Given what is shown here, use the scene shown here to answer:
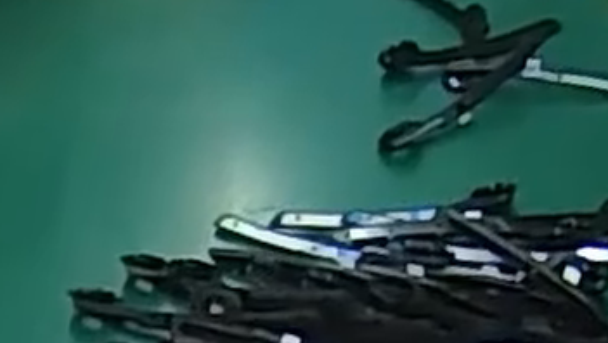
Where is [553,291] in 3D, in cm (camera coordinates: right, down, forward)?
(6.7, 3.3, 35.4)

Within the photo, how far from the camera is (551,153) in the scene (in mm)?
429

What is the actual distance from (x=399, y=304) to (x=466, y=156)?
101mm

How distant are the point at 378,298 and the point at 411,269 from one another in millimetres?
14

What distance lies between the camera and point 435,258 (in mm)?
370

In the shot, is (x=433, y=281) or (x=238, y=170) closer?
(x=433, y=281)

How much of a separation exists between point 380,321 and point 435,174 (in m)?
0.104

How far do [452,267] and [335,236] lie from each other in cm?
3.8

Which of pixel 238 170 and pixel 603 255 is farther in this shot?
pixel 238 170

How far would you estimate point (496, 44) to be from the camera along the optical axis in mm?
467

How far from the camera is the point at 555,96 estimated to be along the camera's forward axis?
44.6cm

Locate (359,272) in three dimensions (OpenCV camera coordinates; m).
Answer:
(0.016, 0.028, 0.370)

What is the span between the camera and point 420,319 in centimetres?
35.1

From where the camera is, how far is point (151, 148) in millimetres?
524

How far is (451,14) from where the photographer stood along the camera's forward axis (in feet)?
1.581

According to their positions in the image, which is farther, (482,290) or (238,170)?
(238,170)

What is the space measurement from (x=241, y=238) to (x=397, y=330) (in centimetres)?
6.6

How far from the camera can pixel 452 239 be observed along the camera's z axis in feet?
1.235

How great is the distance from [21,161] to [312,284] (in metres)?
0.211

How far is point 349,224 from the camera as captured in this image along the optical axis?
0.387m

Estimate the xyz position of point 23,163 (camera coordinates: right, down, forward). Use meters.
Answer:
(-0.111, -0.003, 0.533)
